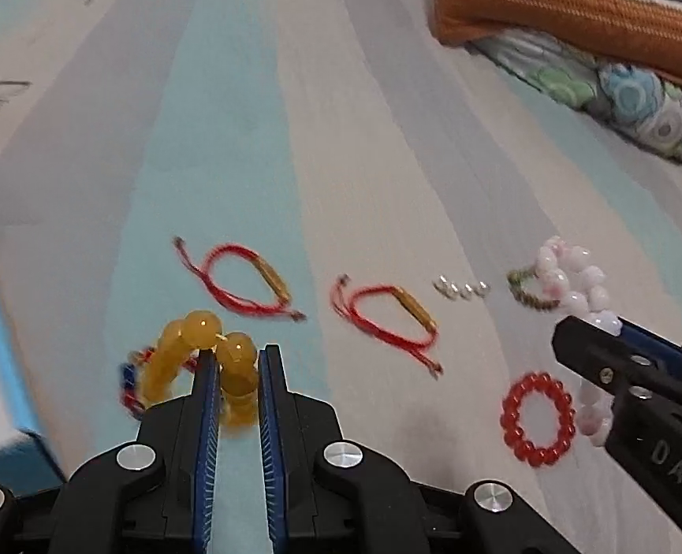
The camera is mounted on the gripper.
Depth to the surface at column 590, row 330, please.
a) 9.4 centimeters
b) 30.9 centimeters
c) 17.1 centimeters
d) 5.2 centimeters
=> c) 17.1 centimeters
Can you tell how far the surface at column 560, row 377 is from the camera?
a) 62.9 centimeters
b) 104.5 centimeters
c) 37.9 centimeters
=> c) 37.9 centimeters
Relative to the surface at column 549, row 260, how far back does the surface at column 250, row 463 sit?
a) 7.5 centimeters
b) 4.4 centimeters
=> a) 7.5 centimeters
